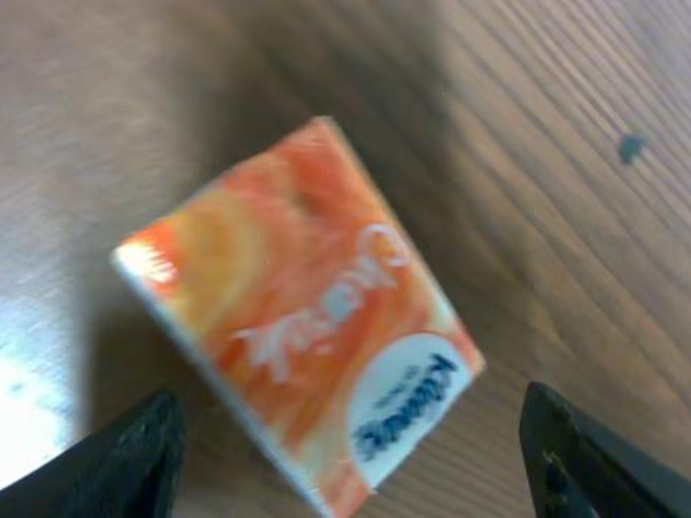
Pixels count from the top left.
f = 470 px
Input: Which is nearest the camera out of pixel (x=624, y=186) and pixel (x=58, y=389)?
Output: pixel (x=58, y=389)
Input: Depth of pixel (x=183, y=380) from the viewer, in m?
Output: 0.110
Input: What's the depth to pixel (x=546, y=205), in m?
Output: 0.160
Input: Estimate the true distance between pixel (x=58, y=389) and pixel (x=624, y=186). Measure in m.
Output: 0.193
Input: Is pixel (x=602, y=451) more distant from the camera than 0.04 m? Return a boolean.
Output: true
